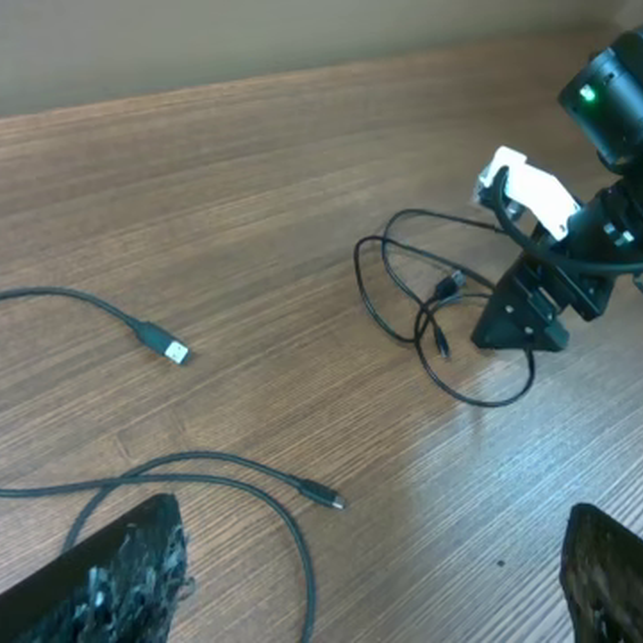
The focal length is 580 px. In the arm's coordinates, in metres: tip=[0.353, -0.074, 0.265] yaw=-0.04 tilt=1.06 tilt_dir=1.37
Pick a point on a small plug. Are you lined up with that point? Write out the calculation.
Small plug: at (168, 345)
Spot straight below the gripper: below the image
Offset right in the image ≈ -0.070 m
Offset up in the image ≈ 0.177 m
Image right, in the arm's axes = (cos(yaw), sin(yaw)) = (cos(-0.04), sin(-0.04)) = (0.999, -0.040)
Image up, in the arm's axes = (-sin(yaw), cos(yaw)) = (0.040, 0.999)
Move = offset right × image right + offset up × image up = -0.070 × (0.999, -0.040) + 0.177 × (0.040, 0.999) = (-0.063, 0.180) m
Goal = tip + move = (0.353, -0.074) + (-0.063, 0.180) = (0.290, 0.106) m
Length of the move = √((-0.063)² + 0.180²) = 0.191 m
Lined up (within 0.02 m)? 0.191 ≥ 0.02, so no
